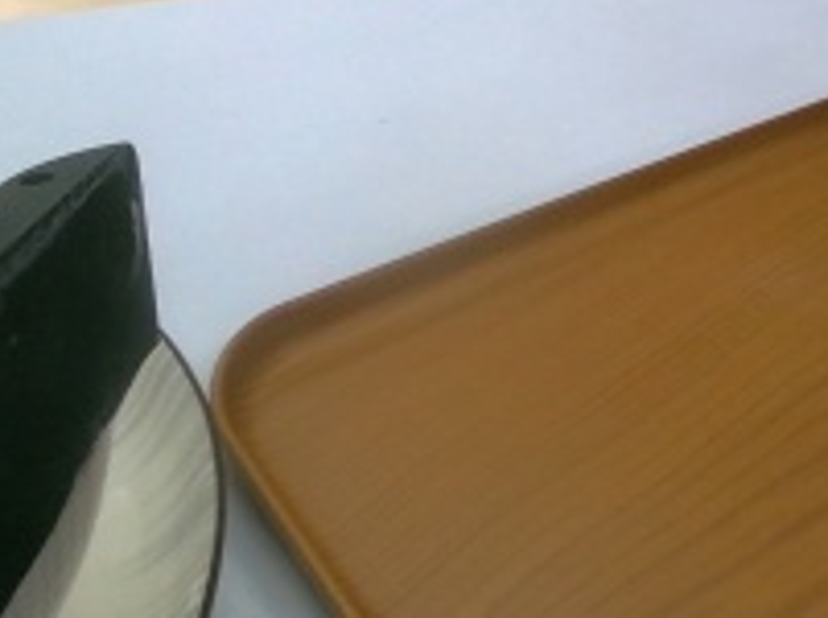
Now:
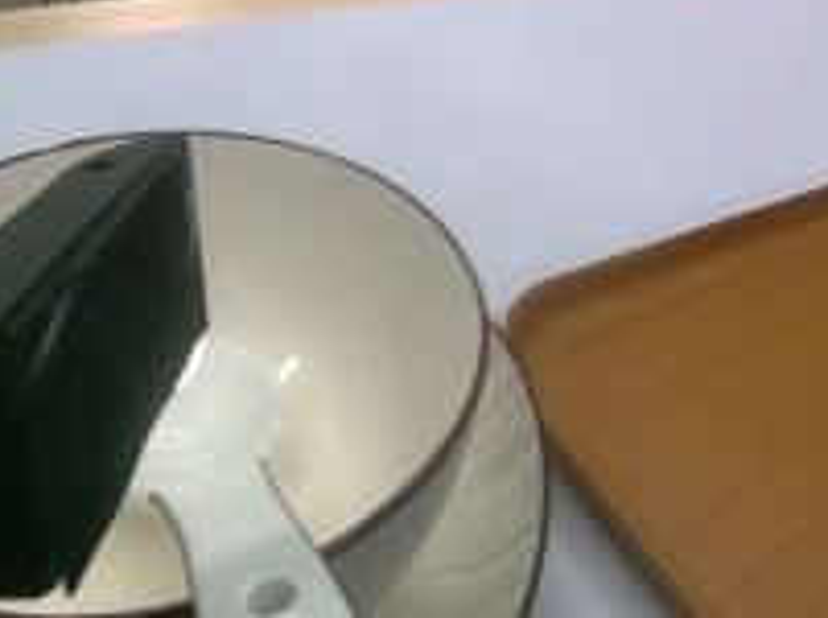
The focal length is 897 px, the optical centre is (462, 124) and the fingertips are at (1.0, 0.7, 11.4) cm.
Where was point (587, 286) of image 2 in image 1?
[327, 308]
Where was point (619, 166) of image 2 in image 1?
[387, 172]
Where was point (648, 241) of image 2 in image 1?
[406, 252]
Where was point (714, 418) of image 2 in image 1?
[451, 449]
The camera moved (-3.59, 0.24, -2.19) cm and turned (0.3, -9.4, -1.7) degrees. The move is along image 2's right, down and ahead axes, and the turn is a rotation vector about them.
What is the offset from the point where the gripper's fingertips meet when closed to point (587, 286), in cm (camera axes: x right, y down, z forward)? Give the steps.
In image 1: (327, 308)
Lens distortion: small
Corrected for the turn = (327, 308) rotated by (-0.3, 9.4, 1.7) degrees = (470, 309)
Shift in x = 470 - 587 = -117 px
Pixels from centre = 470 - 462 = 8 px
Depth = (focal length * move right - pixels from centre * move ahead) / shift = (897 * (-3.59) - 8 * (-2.19)) / (-117) = (-3220.23 - (-17.52)) / (-117) = -3202.71 / (-117) = 27.4 cm
Right of the camera = (x - centre x) * depth / focal length = (587 - 462) * 27.4 / 897 = 3.8 cm
Down from the camera = (y - centre y) * depth / focal length = (286 - 124) * 27.4 / 897 = 4.9 cm
Offset = (right, down, depth) - fingertips = (3.8, 4.9, 27.4) - (1.0, 0.7, 11.4) = (2.8, 4.2, 16.0) cm
Would closing now pinch that exact spot? no
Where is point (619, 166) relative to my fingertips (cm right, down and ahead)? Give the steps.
In image 1: (387, 172)
Lens distortion: small
Corrected for the turn = (387, 172) rotated by (-0.3, 9.4, 1.7) degrees = (533, 177)
Shift in x = 533 - 619 = -86 px
Pixels from centre = 533 - 462 = 71 px
Depth = (focal length * move right - pixels from centre * move ahead) / shift = (897 * (-3.59) - 71 * (-2.19)) / (-86) = (-3220.23 - (-155.49)) / (-86) = -3064.74 / (-86) = 35.6 cm
Right of the camera = (x - centre x) * depth / focal length = (619 - 462) * 35.6 / 897 = 6.2 cm
Down from the camera = (y - centre y) * depth / focal length = (166 - 124) * 35.6 / 897 = 1.7 cm
Offset = (right, down, depth) - fingertips = (6.2, 1.7, 35.6) - (1.0, 0.7, 11.4) = (5.2, 1.0, 24.2) cm
Would closing now pinch that exact spot? no
